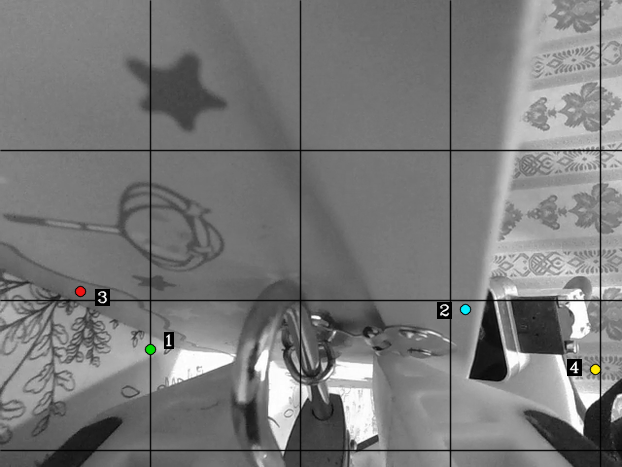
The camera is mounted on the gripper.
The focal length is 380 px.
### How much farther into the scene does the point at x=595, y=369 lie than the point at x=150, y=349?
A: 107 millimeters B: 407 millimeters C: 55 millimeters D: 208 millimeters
B

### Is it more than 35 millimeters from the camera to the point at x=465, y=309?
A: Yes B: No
A

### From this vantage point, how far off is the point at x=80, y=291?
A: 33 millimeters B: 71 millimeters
B

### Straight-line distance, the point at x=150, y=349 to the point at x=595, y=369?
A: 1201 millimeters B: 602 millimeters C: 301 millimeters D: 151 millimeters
B

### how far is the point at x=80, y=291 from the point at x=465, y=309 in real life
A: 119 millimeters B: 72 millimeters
B

